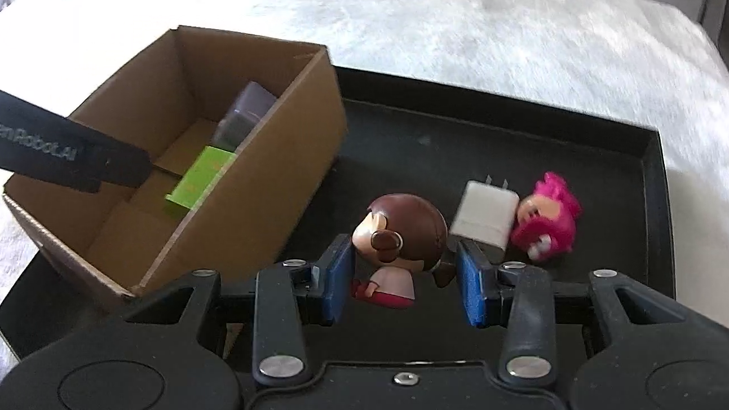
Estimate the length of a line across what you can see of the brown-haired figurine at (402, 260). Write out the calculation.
True size: about 3.6 cm
Edges: (401, 194), (404, 307)
Size in pixels = sqrt((404 - 401)^2 + (307 - 194)^2) = 113 px
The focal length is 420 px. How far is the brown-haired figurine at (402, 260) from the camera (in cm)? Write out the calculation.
Distance = focal length * true size / size in pixels = 420 * 3.6 / 113 = 13.4 cm
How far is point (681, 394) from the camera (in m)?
0.043
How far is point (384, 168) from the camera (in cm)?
31.5
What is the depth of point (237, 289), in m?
0.087
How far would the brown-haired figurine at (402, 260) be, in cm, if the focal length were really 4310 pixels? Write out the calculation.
Distance = focal length * true size / size in pixels = 4310 * 3.6 / 113 = 137.3 cm
